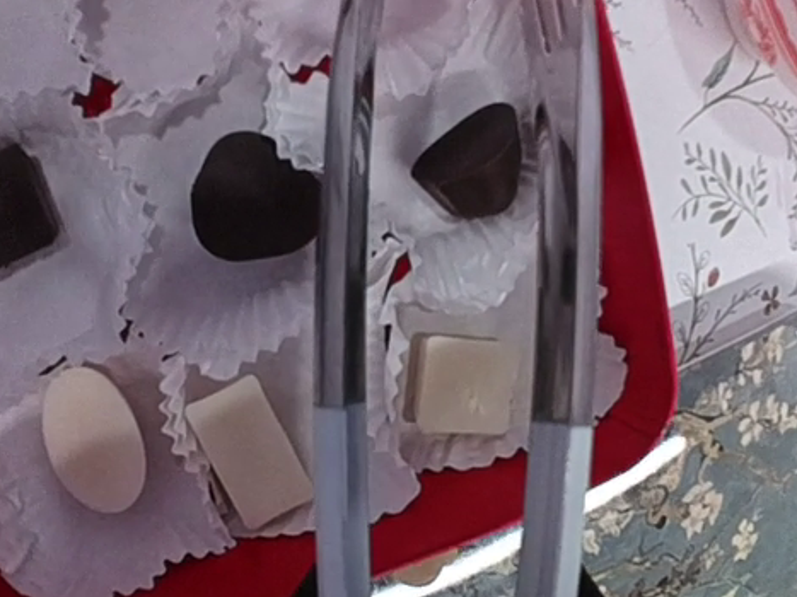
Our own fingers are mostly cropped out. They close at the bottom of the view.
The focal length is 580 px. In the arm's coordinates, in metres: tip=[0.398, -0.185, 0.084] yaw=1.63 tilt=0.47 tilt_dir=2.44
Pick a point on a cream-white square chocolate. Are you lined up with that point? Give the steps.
Cream-white square chocolate: pixel (461, 376)
Going straight down, the gripper lands at: (384, 467)
Offset right in the picture ≈ 0.025 m
Offset up in the picture ≈ 0.018 m
Picture right, in the arm's axes = (cos(yaw), sin(yaw)) = (cos(1.63), sin(1.63)) = (-0.059, 0.998)
Picture up, in the arm's axes = (-sin(yaw), cos(yaw)) = (-0.998, -0.059)
Move = offset right · picture right + offset up · picture up = 0.025 · (-0.059, 0.998) + 0.018 · (-0.998, -0.059) = (-0.019, 0.024) m
Goal = tip + move = (0.398, -0.185) + (-0.019, 0.024) = (0.379, -0.161) m
Distance to move = √((-0.019)² + 0.024²) = 0.031 m
Lined up (within 0.02 m)? 0.031 ≥ 0.02, so no
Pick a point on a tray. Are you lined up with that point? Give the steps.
Tray: pixel (203, 594)
Going straight down, the gripper lands at: (384, 467)
Offset right in the picture ≈ -0.049 m
Offset up in the picture ≈ -0.025 m
Picture right, in the arm's axes = (cos(yaw), sin(yaw)) = (cos(1.63), sin(1.63)) = (-0.059, 0.998)
Picture up, in the arm's axes = (-sin(yaw), cos(yaw)) = (-0.998, -0.059)
Move = offset right · picture right + offset up · picture up = -0.049 · (-0.059, 0.998) + (-0.025) · (-0.998, -0.059) = (0.028, -0.047) m
Goal = tip + move = (0.398, -0.185) + (0.028, -0.047) = (0.426, -0.232) m
Distance to move = √(0.028² + (-0.047)²) = 0.055 m
Lined up (within 0.02 m)? 0.055 ≥ 0.02, so no
